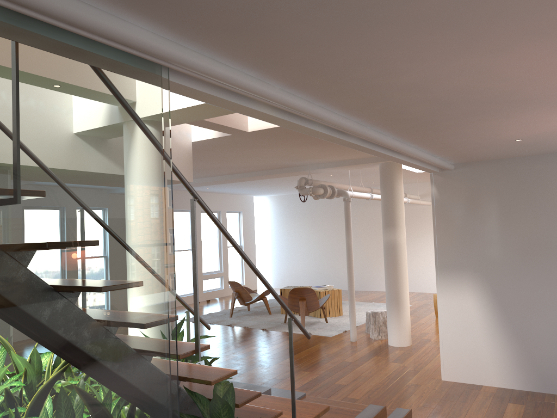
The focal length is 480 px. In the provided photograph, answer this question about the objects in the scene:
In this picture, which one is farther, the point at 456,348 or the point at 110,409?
the point at 456,348

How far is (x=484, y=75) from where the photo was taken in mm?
2169

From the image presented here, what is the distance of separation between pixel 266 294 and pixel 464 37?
854 cm

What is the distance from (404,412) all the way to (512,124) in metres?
2.43

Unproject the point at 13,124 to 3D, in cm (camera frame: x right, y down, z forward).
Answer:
(-68, -22, 123)

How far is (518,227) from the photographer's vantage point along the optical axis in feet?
16.1

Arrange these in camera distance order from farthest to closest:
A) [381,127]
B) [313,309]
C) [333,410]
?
[313,309] → [333,410] → [381,127]

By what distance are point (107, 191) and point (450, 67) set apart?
57.9 inches

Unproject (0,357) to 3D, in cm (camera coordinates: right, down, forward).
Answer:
(-68, 36, 117)

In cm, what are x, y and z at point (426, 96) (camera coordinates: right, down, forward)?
(76, -58, 248)

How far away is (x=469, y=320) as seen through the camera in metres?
5.12

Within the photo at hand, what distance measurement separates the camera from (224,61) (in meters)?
1.86

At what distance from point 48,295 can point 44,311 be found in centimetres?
4

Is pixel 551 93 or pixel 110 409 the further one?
pixel 551 93

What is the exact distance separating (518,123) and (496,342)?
269cm

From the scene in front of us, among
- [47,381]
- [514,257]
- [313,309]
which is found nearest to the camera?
[47,381]

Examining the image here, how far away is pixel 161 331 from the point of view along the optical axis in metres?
1.62

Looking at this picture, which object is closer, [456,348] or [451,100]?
[451,100]

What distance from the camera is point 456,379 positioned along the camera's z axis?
204 inches

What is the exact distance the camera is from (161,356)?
162cm

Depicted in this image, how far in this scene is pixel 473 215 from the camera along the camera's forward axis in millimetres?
5120

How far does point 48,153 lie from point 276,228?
13.4m

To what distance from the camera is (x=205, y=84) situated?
199 cm
